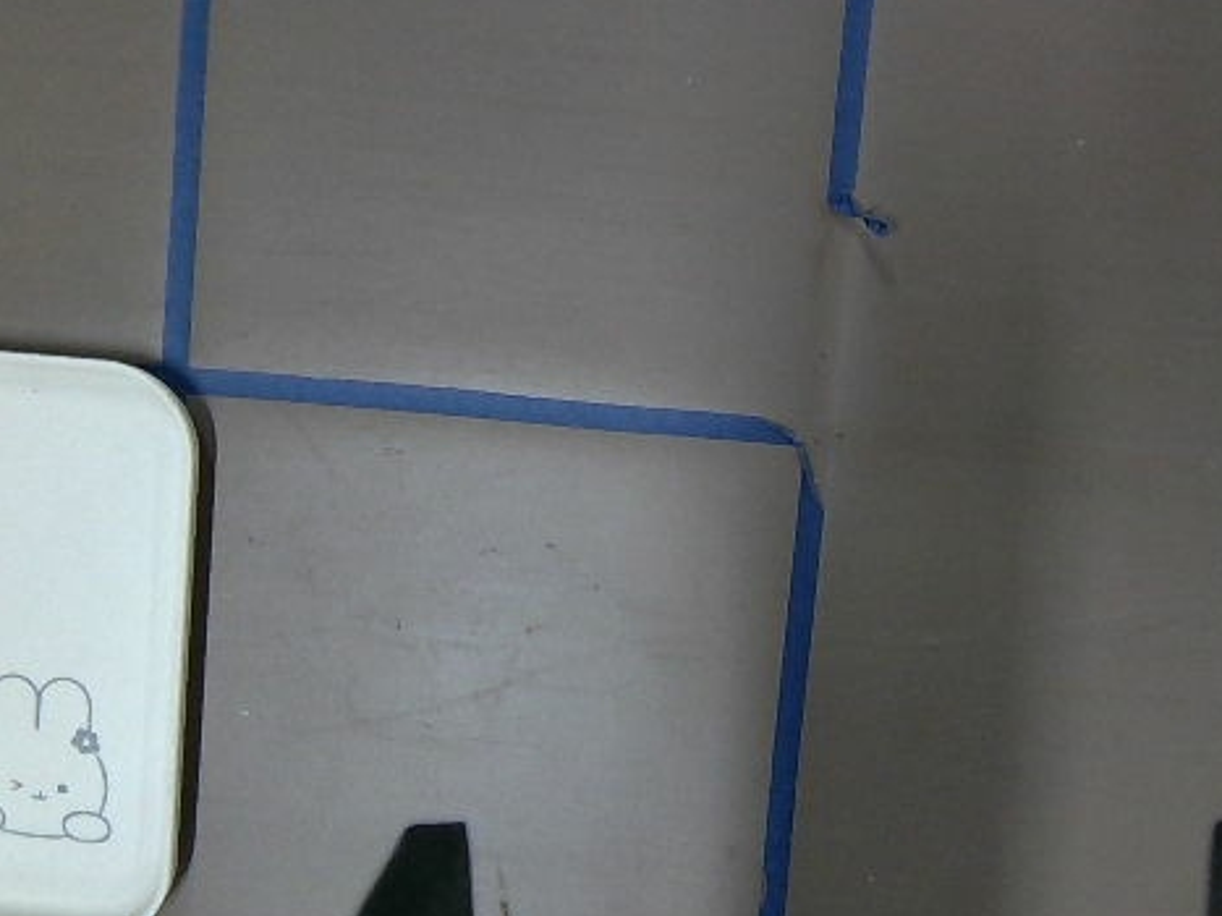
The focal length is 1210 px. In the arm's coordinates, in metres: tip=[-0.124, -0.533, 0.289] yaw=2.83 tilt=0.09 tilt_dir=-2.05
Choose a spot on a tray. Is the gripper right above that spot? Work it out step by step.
Tray: pixel (45, 561)
Where the gripper would land: (786, 543)
Error right in the picture ≈ -0.279 m
Error up in the picture ≈ 0.001 m
Picture right, in the arm's axes = (cos(yaw), sin(yaw)) = (cos(2.83), sin(2.83)) = (-0.952, 0.307)
Picture up, in the arm's axes = (-sin(yaw), cos(yaw)) = (-0.307, -0.952)
Move = error right · picture right + error up · picture up = -0.279 · (-0.952, 0.307) + 0.001 · (-0.307, -0.952) = (0.265, -0.087) m
Target = tip + move = (-0.124, -0.533) + (0.265, -0.087) = (0.141, -0.620) m
Distance to move = √(0.265² + (-0.087)²) = 0.279 m
Lined up (within 0.02 m)? 0.279 ≥ 0.02, so no
